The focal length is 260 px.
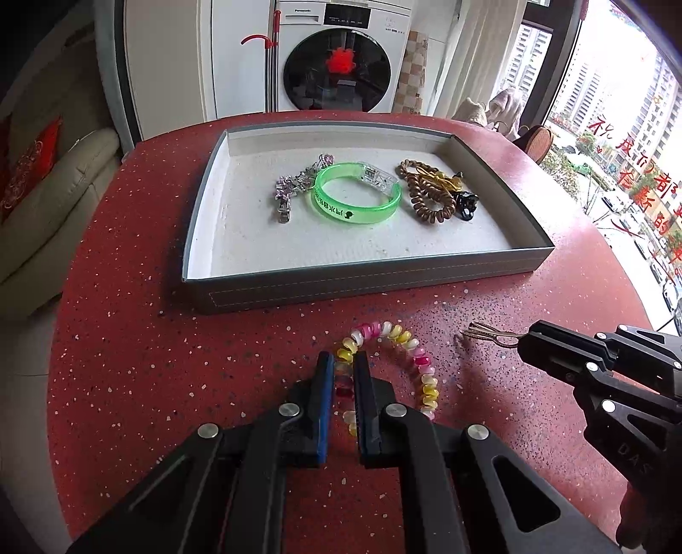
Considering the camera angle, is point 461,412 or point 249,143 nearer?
point 461,412

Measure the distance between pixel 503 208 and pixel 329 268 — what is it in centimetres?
22.0

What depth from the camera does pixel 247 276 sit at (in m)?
0.127

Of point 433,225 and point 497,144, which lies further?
point 497,144

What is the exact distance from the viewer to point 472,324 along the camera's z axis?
0.169m

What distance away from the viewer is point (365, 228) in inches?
7.95

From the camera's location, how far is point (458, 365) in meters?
0.152

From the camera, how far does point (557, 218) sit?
28.4 cm

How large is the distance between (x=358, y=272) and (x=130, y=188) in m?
0.298

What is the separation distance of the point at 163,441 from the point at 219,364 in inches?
2.39

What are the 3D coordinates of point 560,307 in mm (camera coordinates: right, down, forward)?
(208, 16, 190)

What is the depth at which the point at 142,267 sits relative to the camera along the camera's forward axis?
0.541 ft

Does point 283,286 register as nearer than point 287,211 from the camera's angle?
Yes

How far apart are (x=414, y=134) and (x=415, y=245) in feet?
0.607

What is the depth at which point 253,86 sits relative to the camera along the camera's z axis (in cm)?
85.2

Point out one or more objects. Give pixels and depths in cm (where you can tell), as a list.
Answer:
- green bangle [357,200]
- brown spiral hair tie [427,191]
- silver chain [290,191]
- grey tray [367,282]: 15.7 cm
- clip [490,334]: 16.4 cm

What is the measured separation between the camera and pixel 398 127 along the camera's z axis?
272 mm

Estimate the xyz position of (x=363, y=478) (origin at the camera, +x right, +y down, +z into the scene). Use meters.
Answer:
(0.010, 0.096, 0.111)
